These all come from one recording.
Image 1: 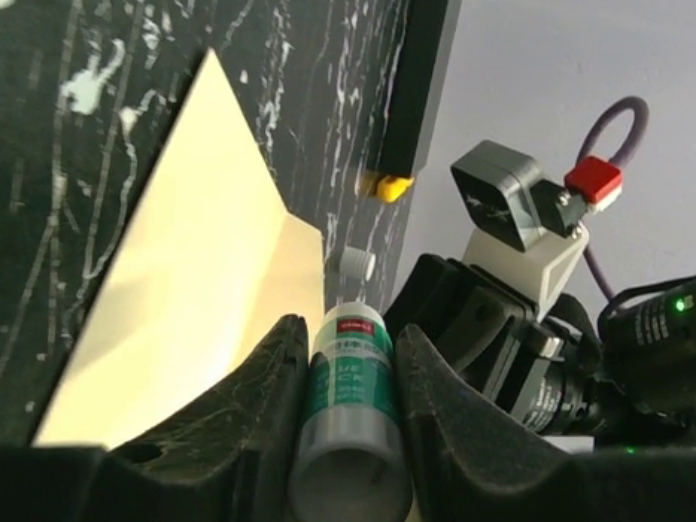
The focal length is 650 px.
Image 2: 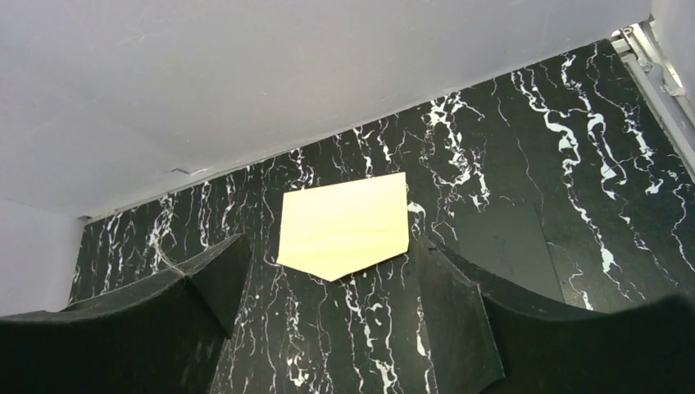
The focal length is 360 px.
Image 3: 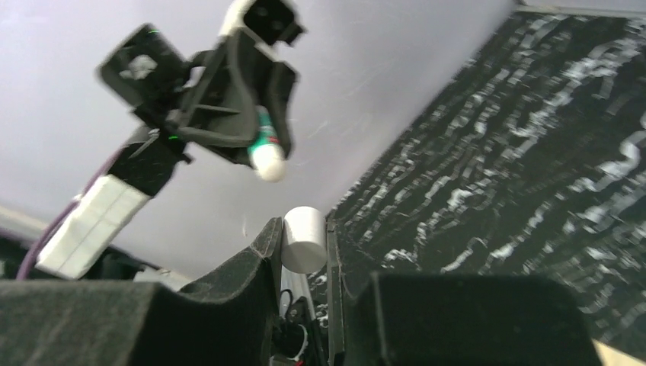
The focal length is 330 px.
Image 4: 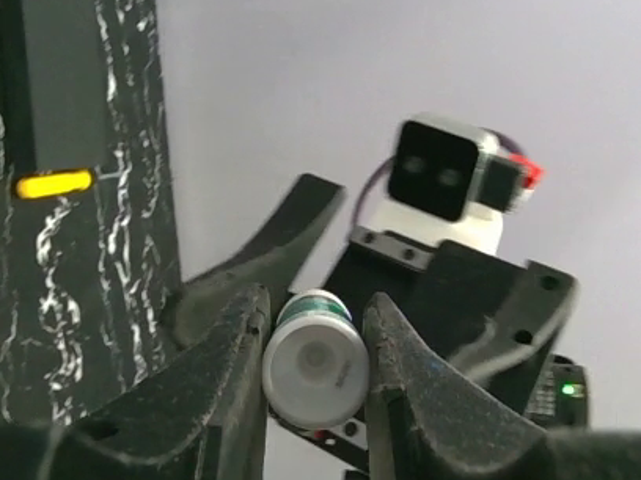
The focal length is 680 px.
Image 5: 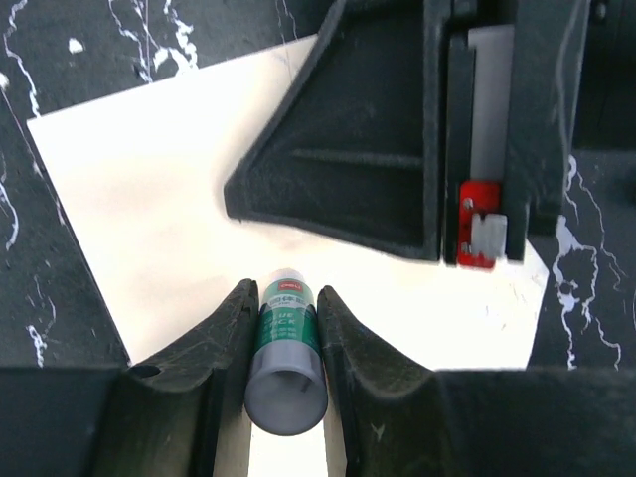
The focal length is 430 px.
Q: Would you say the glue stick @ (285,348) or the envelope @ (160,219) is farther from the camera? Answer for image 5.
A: Between the glue stick @ (285,348) and the envelope @ (160,219), the more distant from the lens is the envelope.
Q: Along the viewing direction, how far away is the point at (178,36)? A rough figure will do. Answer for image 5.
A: The estimated depth of the point at (178,36) from the camera is 6 inches.
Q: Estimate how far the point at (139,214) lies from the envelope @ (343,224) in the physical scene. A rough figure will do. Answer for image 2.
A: The point at (139,214) lies at a distance from the envelope @ (343,224) of about 20 inches.
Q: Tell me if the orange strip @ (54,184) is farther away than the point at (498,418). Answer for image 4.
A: yes
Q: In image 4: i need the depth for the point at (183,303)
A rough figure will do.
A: Measured from the camera, the point at (183,303) is 8 inches away.
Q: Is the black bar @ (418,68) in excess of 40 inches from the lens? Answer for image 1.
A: no
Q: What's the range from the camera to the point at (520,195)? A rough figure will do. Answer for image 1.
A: The distance between the lens and the point at (520,195) is 11 inches.
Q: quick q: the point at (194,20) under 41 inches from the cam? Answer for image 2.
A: yes
